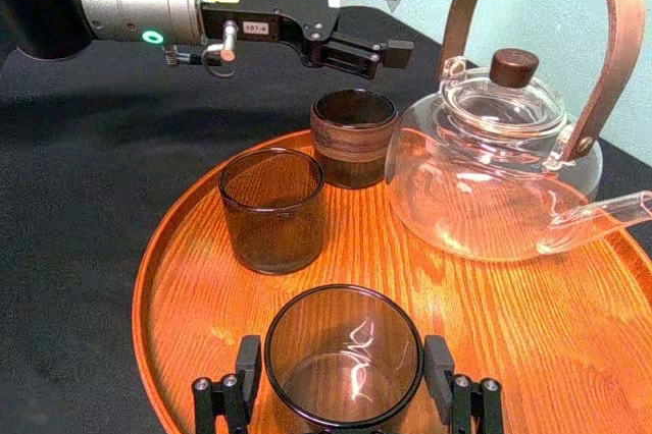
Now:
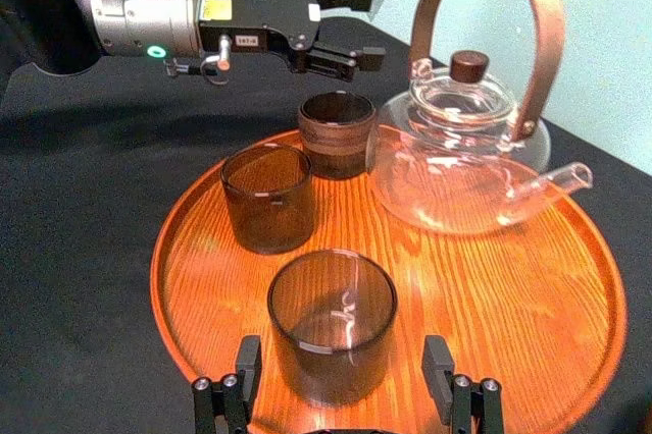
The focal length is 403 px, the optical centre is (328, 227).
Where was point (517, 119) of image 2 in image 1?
[572, 135]
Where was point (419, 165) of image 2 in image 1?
[445, 178]
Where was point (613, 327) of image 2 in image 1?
out of view
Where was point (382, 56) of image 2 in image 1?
[409, 51]
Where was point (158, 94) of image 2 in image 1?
[161, 83]
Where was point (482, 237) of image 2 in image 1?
[515, 266]
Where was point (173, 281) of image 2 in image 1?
[160, 303]
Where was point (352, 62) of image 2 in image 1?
[375, 57]
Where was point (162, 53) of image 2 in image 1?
[159, 39]
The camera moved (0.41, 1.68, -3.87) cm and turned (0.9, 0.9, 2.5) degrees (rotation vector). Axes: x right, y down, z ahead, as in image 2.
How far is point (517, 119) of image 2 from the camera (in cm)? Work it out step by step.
Same point in image 1: (572, 135)
Lens distortion: small
With the camera's turn undone = (572, 135) rotated by (-0.9, -0.9, -2.5) degrees = (559, 132)
Disparity in x = 559 - 517 = 42 px
Pixels from centre = 559 - 328 = 231 px
Depth = (focal length × move right - pixels from centre × move ahead) / disparity = (403 × 0.41 - 231 × (-3.87)) / 42 = (165.23 - (-893.97)) / 42 = 1059.2 / 42 = 25.2 cm
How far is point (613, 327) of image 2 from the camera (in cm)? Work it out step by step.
Same point in image 1: out of view, so can't triangulate
Depth by eye ≈ 24.5 cm
